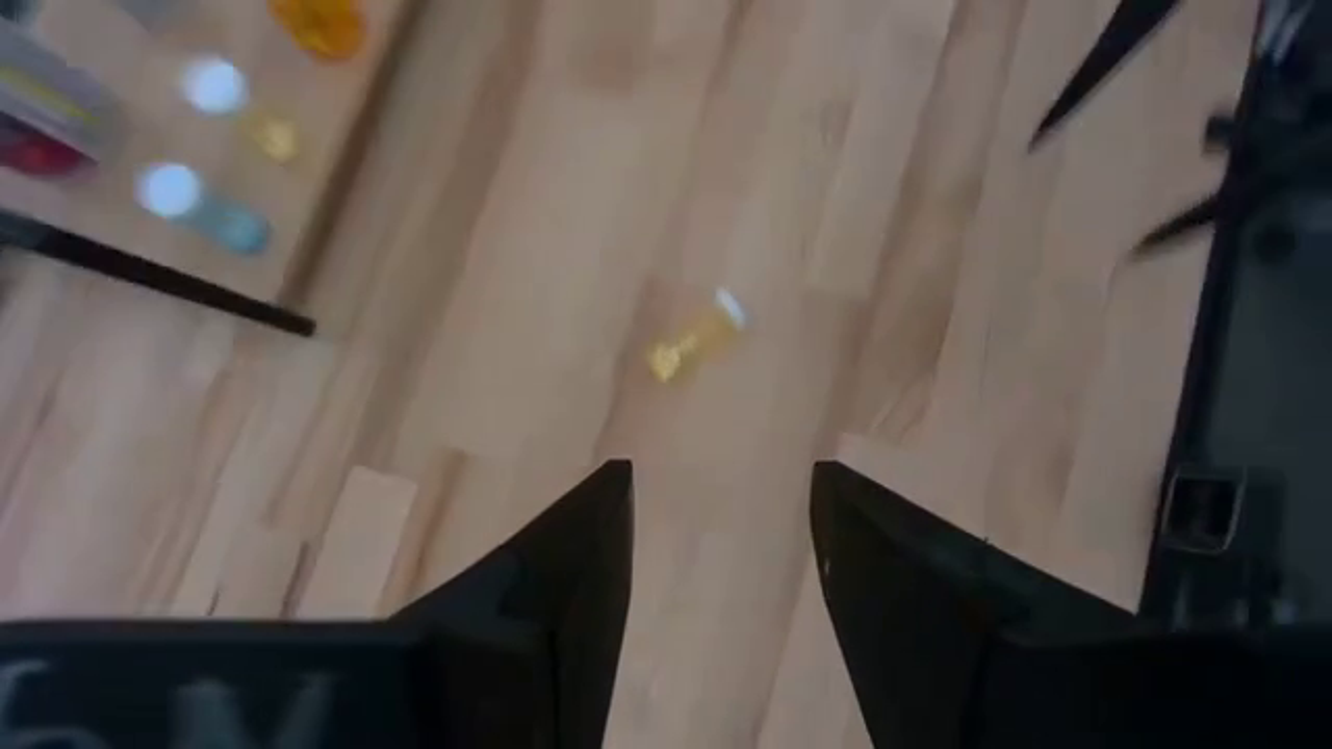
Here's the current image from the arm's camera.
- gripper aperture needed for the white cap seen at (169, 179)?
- About 3.0 centimeters across.
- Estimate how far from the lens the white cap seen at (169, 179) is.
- I'd say 30.8 centimeters.
